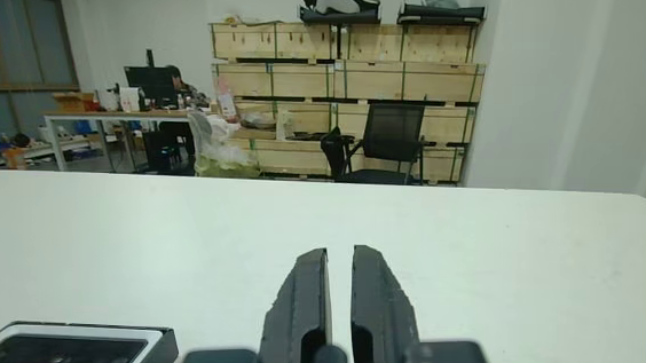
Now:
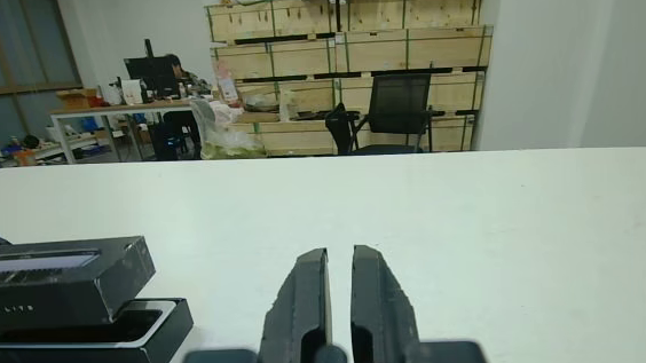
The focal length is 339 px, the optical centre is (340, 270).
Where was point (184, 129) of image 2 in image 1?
[180, 139]
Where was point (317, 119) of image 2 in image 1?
[313, 140]
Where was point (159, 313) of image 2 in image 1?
[145, 343]
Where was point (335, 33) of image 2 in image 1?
[334, 60]
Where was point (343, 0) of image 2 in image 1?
[344, 29]
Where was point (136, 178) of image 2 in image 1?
[129, 190]
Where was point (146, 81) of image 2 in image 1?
[144, 90]
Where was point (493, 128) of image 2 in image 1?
[481, 163]
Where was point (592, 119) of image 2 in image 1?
[576, 159]
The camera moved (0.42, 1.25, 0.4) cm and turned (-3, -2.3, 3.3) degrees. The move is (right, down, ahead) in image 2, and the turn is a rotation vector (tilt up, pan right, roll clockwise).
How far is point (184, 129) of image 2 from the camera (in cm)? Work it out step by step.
Match in image 1: (180, 139)
Lens distortion: small
Without the rotation = (180, 139) rotated by (3, 2.3, -3.3) degrees = (185, 130)
Shift in x = 185 - 184 = 1 px, too small to triangulate
Estimated depth ≈ 437.5 cm
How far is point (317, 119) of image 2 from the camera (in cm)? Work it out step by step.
Match in image 1: (313, 140)
Lens distortion: small
Without the rotation = (313, 140) rotated by (3, 2.3, -3.3) degrees = (318, 121)
Shift in y = 121 - 119 = 2 px, too small to triangulate
Estimated depth ≈ 274.8 cm
